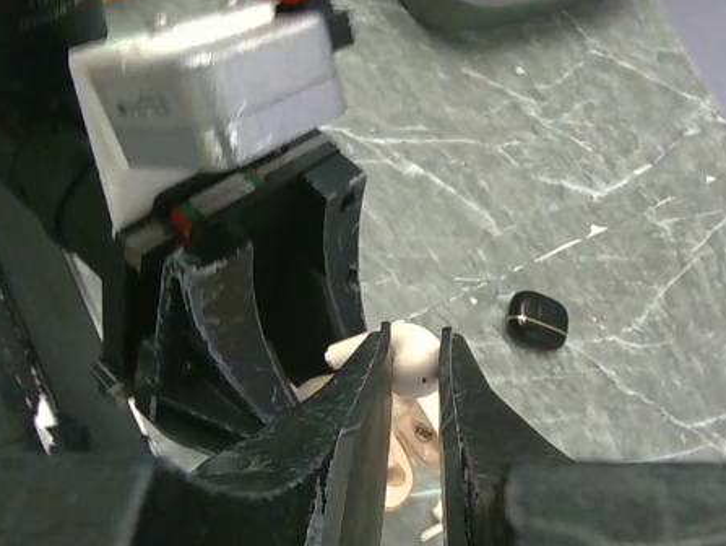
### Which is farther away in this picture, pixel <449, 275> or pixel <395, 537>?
Comparing pixel <395, 537> and pixel <449, 275>, the more distant object is pixel <449, 275>.

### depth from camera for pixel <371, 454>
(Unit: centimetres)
The depth of pixel <371, 454> is 10.3 centimetres.

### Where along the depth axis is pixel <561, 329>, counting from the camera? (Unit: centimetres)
In camera coordinates, pixel <561, 329> has a depth of 50.4 centimetres.

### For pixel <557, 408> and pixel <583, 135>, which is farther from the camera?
Measured from the camera, the farther of pixel <557, 408> and pixel <583, 135> is pixel <583, 135>.

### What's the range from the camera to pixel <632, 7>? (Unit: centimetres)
From where the picture was taken, pixel <632, 7> is about 72.6 centimetres away.

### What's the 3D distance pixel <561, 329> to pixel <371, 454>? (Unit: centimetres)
The segment joining pixel <561, 329> and pixel <371, 454> has a length of 43.2 centimetres.

